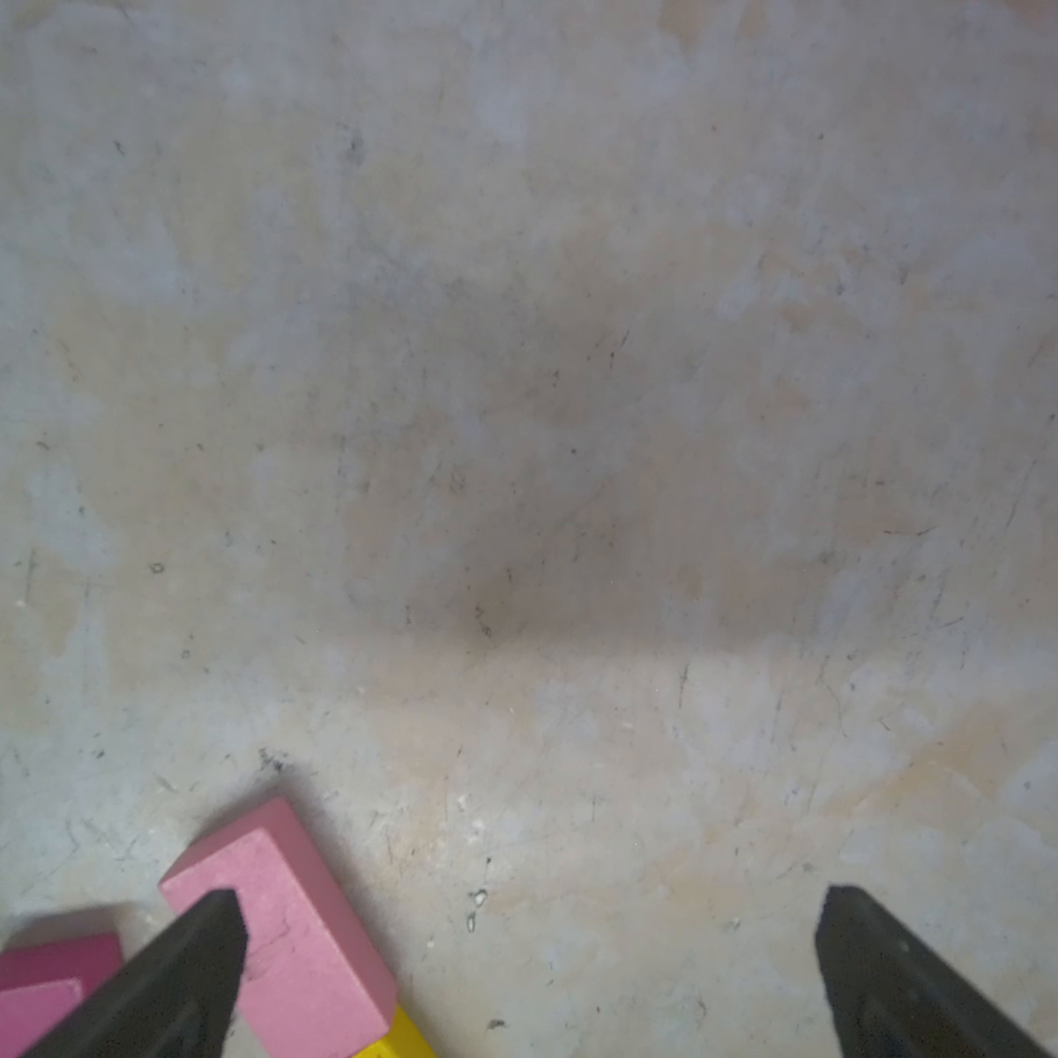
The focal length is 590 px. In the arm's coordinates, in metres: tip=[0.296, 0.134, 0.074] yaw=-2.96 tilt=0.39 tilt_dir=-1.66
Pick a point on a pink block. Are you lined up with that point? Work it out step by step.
Pink block: pixel (316, 1001)
Where the gripper would land: (517, 737)
Error right in the image ≈ -0.049 m
Error up in the image ≈ -0.054 m
Image right, in the arm's axes = (cos(yaw), sin(yaw)) = (cos(-2.96), sin(-2.96)) = (-0.984, -0.181)
Image up, in the arm's axes = (-sin(yaw), cos(yaw)) = (0.181, -0.984)
Move = error right * image right + error up * image up = -0.049 * (-0.984, -0.181) + (-0.054) * (0.181, -0.984) = (0.038, 0.062) m
Target = tip + move = (0.296, 0.134) + (0.038, 0.062) = (0.334, 0.196) m
Distance to move = sqrt(0.038^2 + 0.062^2) = 0.073 m
Lined up (within 0.02 m)? 0.073 >= 0.02, so no
